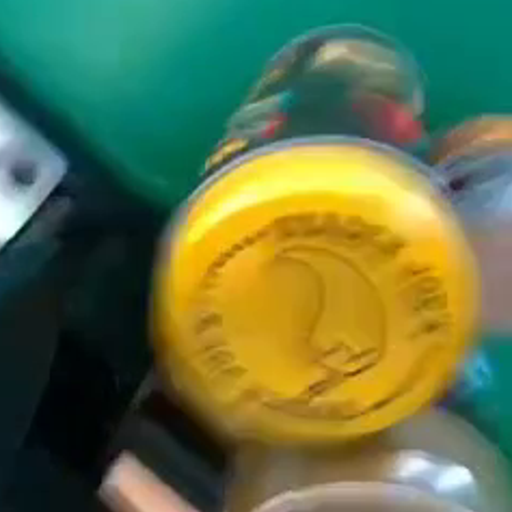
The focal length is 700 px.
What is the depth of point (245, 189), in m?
0.106
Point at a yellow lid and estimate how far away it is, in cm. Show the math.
Pixel: (316, 273)
Opposite edges: (156, 292), (476, 292)
Apparent size = 476 - 156 = 320 px
Physical size: about 5.0 cm
Depth = focal length * physical size / apparent size = 700 * 5.0 / 320 = 10.9 cm
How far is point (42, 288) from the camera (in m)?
0.095
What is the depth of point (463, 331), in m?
0.107
